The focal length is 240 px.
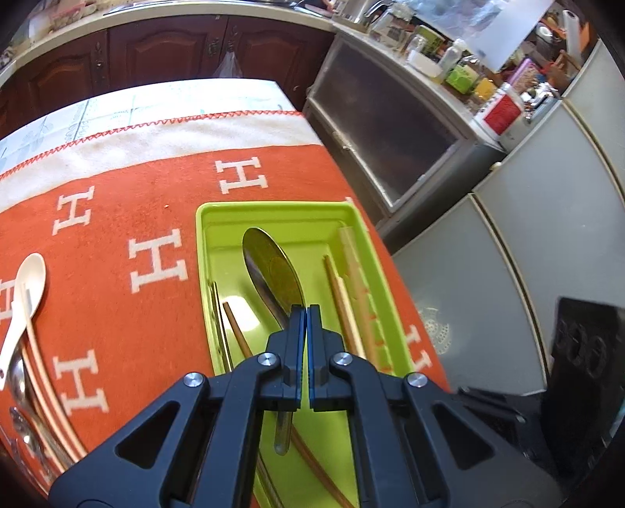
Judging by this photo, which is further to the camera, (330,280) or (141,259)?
(330,280)

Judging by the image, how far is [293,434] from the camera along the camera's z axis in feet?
0.416

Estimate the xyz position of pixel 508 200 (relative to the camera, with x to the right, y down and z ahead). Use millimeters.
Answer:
(440, -99, 379)

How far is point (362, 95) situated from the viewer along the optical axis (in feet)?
2.163

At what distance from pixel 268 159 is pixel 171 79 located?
0.676m

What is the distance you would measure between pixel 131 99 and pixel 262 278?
13.31 inches

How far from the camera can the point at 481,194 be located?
0.439 metres

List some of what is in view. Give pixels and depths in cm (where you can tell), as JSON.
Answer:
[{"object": "orange cloth", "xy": [129, 183], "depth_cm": 17.2}, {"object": "metal spoon", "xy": [270, 269], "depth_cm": 13.8}, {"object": "white spoon", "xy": [25, 289]}, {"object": "green tray", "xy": [273, 208], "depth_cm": 16.4}]

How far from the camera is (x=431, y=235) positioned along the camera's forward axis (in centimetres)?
59.0

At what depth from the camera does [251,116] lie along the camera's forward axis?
0.275 metres

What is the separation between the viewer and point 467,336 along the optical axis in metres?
0.517

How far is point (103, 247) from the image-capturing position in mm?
140

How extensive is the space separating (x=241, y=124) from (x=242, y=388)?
28.2cm

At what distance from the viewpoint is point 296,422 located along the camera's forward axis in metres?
0.135

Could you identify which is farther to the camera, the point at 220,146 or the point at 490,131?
the point at 490,131

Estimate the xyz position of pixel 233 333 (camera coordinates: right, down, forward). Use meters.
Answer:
(-0.051, 0.060, 0.152)

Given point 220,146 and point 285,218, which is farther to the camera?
point 220,146

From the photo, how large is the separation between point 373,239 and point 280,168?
12.2cm
